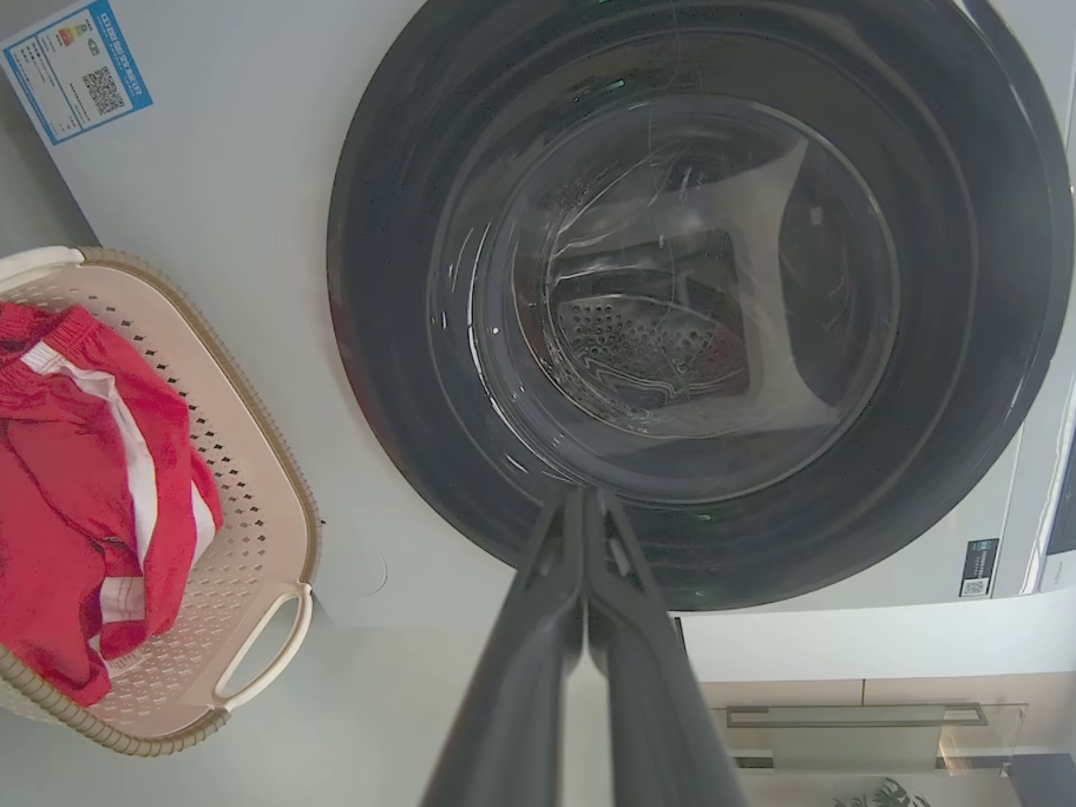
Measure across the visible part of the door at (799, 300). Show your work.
Physical span ≈ 41.4 cm
Opposite edges: (330, 300), (1065, 300)
Span in pixels = 1065 - 330 = 735 px
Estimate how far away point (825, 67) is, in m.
0.295
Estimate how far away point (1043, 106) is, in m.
0.258
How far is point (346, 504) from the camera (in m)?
0.480
